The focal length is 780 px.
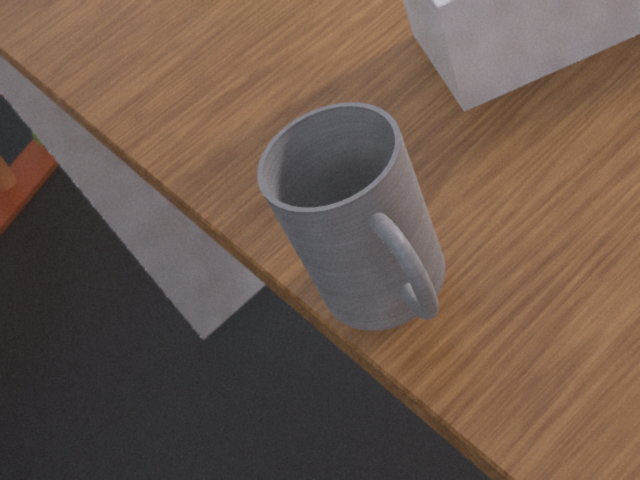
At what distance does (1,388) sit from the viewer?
5.997 feet

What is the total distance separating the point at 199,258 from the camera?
1602 millimetres

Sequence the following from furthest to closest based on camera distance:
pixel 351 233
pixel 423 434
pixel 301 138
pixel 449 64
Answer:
pixel 423 434, pixel 449 64, pixel 301 138, pixel 351 233

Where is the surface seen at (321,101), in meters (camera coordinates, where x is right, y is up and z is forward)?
(0.001, 0.108, 0.607)

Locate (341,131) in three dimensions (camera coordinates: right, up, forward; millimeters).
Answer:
(12, 61, 436)

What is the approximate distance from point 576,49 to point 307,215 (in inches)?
10.40

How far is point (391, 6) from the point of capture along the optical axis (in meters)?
0.66

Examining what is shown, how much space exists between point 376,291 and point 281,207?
7.7cm

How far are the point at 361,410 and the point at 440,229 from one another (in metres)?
1.04

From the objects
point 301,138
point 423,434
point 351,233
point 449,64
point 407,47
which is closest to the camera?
point 351,233

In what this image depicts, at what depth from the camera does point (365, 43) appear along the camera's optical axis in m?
0.64

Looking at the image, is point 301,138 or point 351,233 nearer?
point 351,233

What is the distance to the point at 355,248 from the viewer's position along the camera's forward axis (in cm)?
39.8

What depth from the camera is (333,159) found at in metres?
0.45

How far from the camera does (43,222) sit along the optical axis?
2.18m

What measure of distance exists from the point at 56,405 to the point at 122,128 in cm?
123.3

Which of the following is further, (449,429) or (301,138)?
(301,138)

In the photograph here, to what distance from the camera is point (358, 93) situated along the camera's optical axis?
59.8cm

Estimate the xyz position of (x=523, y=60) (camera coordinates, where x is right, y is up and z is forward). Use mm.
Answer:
(138, 122, 527)

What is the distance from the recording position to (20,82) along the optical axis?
1.21 m

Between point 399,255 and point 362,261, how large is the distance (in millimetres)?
38

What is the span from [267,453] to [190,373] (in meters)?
0.28
